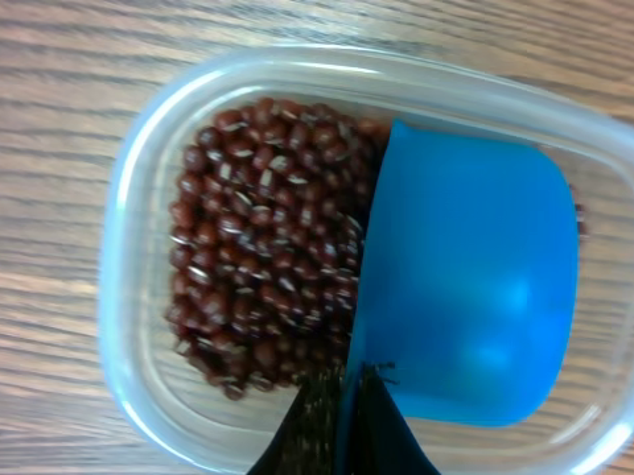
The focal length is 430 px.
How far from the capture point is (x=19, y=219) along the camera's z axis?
176 millimetres

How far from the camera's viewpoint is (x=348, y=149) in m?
0.130

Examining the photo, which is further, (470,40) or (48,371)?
(48,371)

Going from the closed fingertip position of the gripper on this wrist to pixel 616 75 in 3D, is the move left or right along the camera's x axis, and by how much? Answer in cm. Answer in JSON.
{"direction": "right", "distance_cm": 11.8}

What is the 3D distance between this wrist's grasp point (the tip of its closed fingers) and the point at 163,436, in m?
0.055

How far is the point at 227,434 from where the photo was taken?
0.126 meters

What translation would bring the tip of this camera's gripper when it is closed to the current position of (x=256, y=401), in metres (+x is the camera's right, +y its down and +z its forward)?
(-0.027, 0.019, 0.045)

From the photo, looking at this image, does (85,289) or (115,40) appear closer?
(115,40)

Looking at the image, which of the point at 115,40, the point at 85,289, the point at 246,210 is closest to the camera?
the point at 246,210

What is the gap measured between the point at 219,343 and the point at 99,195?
85 mm

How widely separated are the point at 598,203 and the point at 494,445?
0.128 metres

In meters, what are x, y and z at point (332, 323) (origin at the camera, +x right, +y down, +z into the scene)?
(0.005, 0.029, 0.144)

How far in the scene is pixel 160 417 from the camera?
0.116 meters

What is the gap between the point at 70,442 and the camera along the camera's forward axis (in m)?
0.200

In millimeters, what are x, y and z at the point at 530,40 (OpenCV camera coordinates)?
(86, -80, 164)

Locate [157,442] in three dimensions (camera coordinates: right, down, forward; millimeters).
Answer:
(-41, 53, 115)

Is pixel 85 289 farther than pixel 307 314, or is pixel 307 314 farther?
pixel 85 289

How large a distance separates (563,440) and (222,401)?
179mm

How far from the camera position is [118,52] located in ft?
0.532

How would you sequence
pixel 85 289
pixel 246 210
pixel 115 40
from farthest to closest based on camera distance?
pixel 85 289 > pixel 115 40 > pixel 246 210

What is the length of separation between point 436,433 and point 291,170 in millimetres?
153

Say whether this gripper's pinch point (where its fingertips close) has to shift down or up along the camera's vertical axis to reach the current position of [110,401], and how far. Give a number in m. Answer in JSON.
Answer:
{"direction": "down", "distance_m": 0.038}

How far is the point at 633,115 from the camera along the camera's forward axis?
172 millimetres

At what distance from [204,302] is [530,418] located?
174mm

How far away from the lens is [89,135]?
16.9cm

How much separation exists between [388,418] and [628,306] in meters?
0.187

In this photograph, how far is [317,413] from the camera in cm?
7.0
